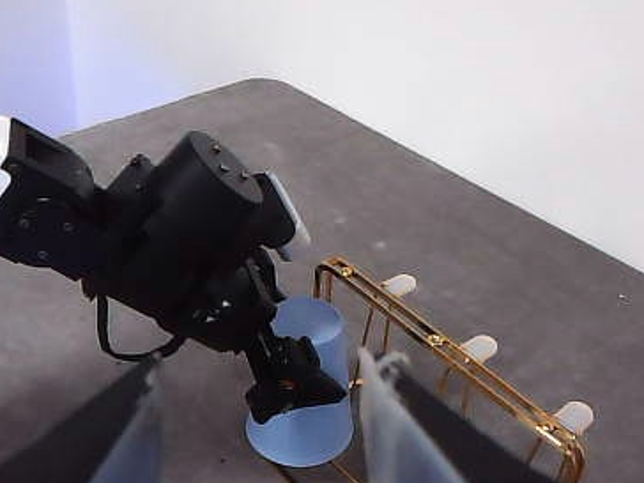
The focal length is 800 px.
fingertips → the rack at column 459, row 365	412 mm
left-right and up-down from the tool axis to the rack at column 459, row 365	right by 117 mm and down by 201 mm
